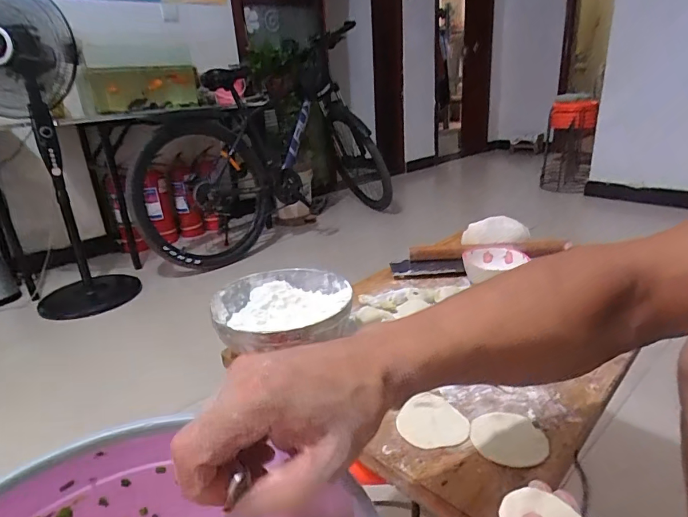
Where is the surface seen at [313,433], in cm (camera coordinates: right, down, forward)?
(-1.5, 8.9, 22.7)

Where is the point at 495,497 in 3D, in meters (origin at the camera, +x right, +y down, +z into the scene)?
(0.120, 0.188, 0.351)

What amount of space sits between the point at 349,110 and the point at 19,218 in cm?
174.2

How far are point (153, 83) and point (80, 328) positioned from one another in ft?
4.828

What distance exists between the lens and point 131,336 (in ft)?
6.064

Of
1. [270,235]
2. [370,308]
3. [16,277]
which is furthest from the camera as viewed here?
[270,235]

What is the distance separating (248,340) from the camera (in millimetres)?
467

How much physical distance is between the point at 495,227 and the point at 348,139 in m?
1.632

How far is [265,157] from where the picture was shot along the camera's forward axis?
2.211m

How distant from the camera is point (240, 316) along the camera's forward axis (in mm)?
569

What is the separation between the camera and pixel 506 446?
39.8cm

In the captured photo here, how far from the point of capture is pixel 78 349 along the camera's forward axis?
69.26 inches

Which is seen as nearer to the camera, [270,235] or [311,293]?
[311,293]

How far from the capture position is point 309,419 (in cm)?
22.4

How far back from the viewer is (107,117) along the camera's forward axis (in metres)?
2.162

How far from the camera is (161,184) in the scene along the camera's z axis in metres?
2.315

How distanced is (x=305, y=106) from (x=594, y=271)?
2060 millimetres

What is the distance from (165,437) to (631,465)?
3.523 feet

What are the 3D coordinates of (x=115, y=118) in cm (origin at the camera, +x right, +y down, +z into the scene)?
(-111.2, -68.2, 216.4)

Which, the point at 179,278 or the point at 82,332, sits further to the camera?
the point at 179,278

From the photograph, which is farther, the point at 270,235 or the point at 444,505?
the point at 270,235

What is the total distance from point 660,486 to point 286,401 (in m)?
1.130

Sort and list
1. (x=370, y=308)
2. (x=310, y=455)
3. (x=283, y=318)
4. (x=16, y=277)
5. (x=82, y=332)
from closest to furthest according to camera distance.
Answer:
(x=310, y=455) → (x=283, y=318) → (x=370, y=308) → (x=82, y=332) → (x=16, y=277)
